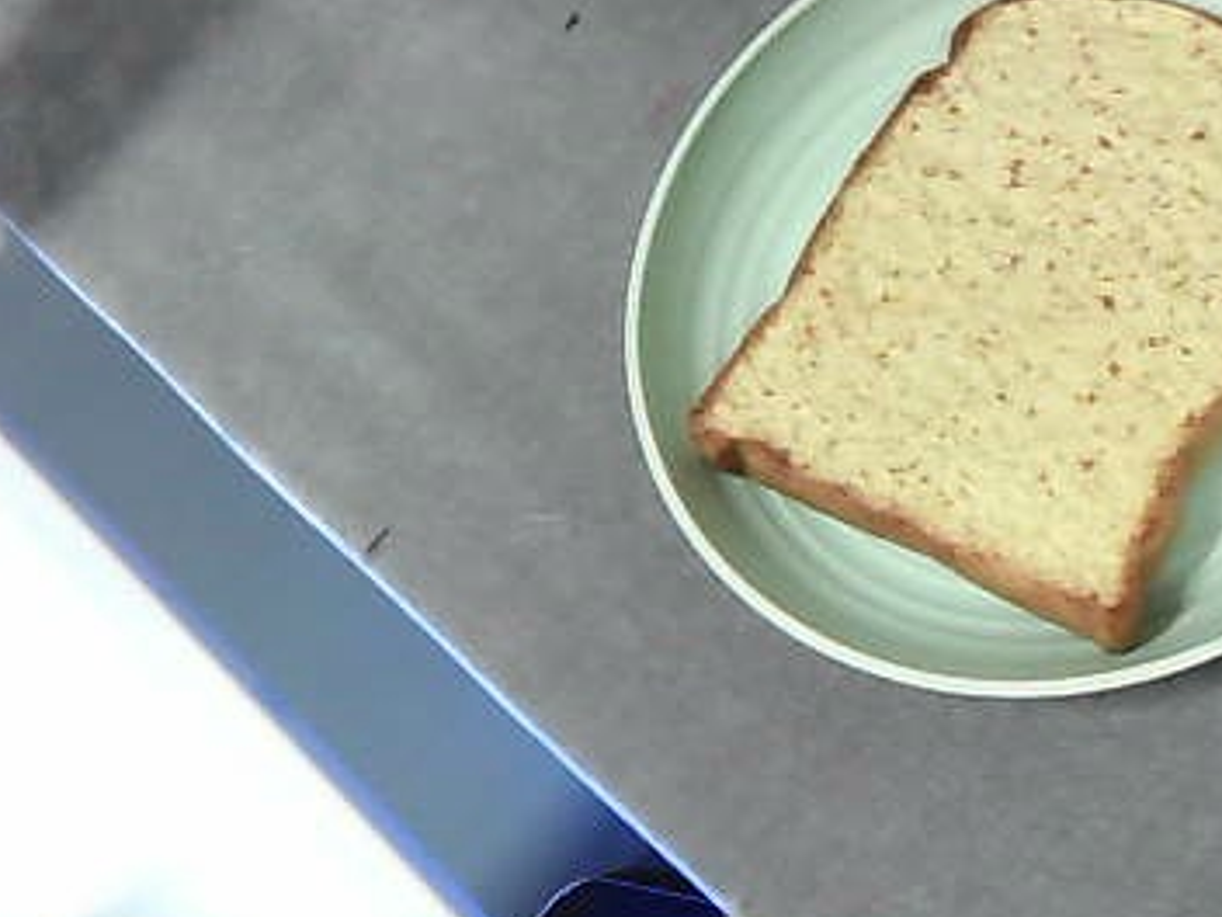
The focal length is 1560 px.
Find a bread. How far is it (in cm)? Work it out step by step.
Pixel: (1057, 276)
Edges: (905, 544), (1181, 7)
Apparent span = sqrt((1181 - 905)^2 + (544 - 7)^2) = 604 px
Real span: about 14.5 cm
Depth = focal length * real span / apparent span = 1560 * 14.5 / 604 = 37.5 cm
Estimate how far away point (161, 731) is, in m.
0.426
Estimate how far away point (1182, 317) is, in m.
0.347
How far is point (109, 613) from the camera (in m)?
0.442
